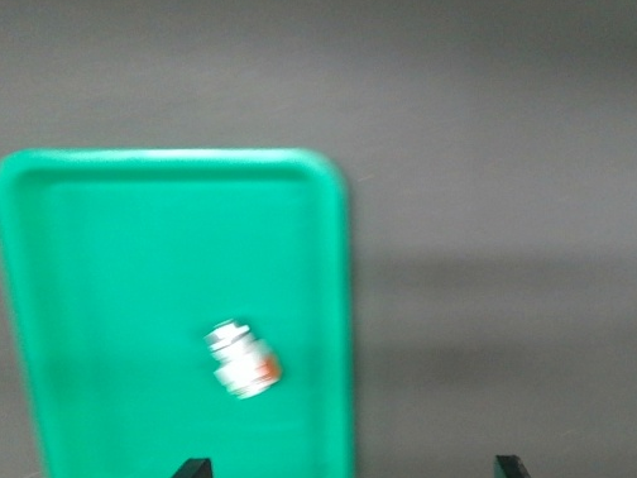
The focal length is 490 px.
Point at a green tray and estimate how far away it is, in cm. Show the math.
Pixel: (132, 249)
Edges: (18, 339), (349, 334)
Size in pixels = sqrt((349 - 18)**2 + (339 - 334)**2) = 331 px
Physical size ~ 26.7 cm
Distance = focal length * physical size / size in pixels = 490 * 26.7 / 331 = 39.5 cm
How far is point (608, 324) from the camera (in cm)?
44.8
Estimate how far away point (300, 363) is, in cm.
44.1
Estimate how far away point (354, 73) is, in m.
0.381
